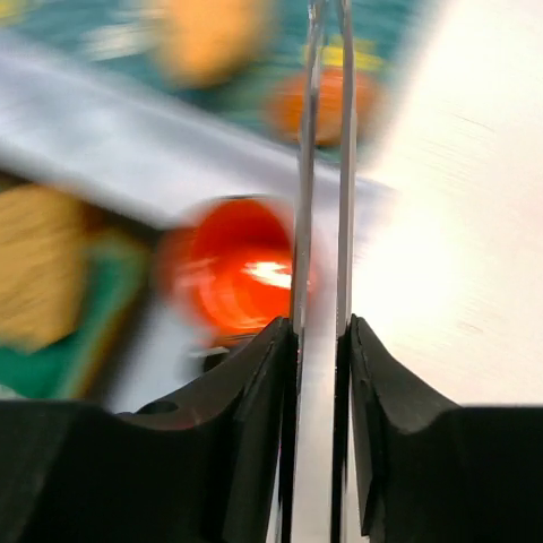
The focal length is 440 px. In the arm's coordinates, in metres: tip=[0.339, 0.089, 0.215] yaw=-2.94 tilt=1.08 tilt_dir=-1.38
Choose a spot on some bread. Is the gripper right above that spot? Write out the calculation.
Bread: pixel (29, 225)
Where the gripper would land: (326, 348)
Error right in the image ≈ -0.212 m
Error up in the image ≈ 0.082 m
Image right, in the arm's axes = (cos(yaw), sin(yaw)) = (cos(-2.94), sin(-2.94)) = (-0.980, -0.200)
Image up, in the arm's axes = (-sin(yaw), cos(yaw)) = (0.200, -0.980)
Move = error right * image right + error up * image up = -0.212 * (-0.980, -0.200) + 0.082 * (0.200, -0.980) = (0.224, -0.038) m
Target = tip + move = (0.339, 0.089) + (0.224, -0.038) = (0.563, 0.051) m
Distance to move = sqrt(0.224^2 + (-0.038)^2) = 0.227 m
Lined up (within 0.02 m)? 0.227 >= 0.02, so no
